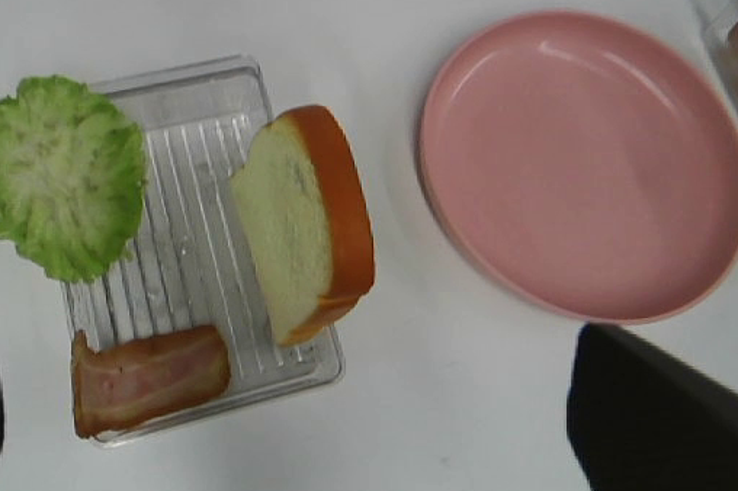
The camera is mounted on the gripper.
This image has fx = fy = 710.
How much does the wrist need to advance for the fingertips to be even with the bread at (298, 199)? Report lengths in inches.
8 in
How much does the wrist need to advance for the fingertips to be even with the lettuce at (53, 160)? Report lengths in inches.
11 in
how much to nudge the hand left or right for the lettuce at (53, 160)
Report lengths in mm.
Left 121 mm
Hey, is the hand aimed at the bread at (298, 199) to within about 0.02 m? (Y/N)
N
